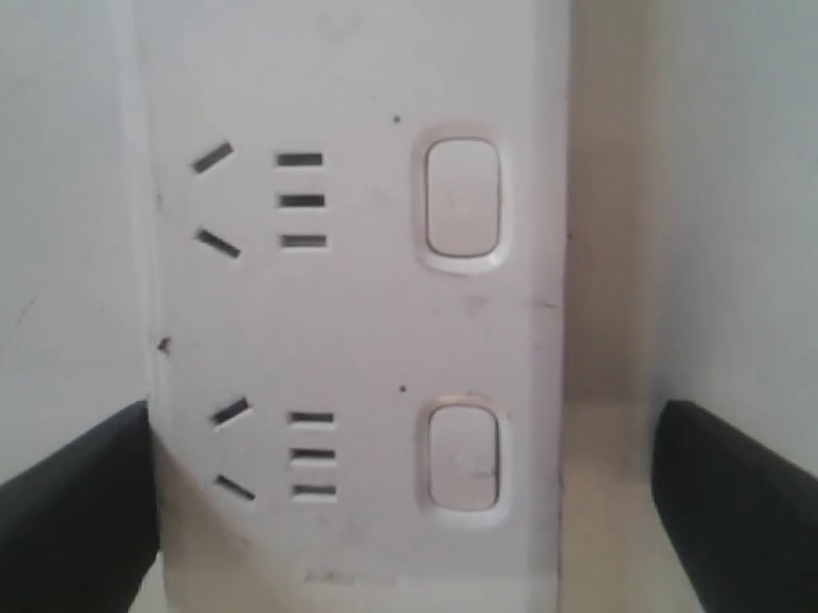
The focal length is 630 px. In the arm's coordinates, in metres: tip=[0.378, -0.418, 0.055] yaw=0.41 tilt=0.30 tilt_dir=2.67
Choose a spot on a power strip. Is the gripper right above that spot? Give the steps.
Power strip: pixel (345, 321)
Where the gripper would land: (415, 445)
Offset right in the image ≈ -0.006 m
Offset up in the image ≈ 0.028 m
Image right, in the arm's axes = (cos(yaw), sin(yaw)) = (cos(0.41), sin(0.41)) = (0.917, 0.399)
Image up, in the arm's axes = (-sin(yaw), cos(yaw)) = (-0.399, 0.917)
Move = offset right × image right + offset up × image up = -0.006 × (0.917, 0.399) + 0.028 × (-0.399, 0.917) = (-0.017, 0.023) m
Goal = tip + move = (0.378, -0.418) + (-0.017, 0.023) = (0.361, -0.395) m
Distance to move = √((-0.017)² + 0.023²) = 0.029 m
Lined up (within 0.02 m)? 0.029 ≥ 0.02, so no
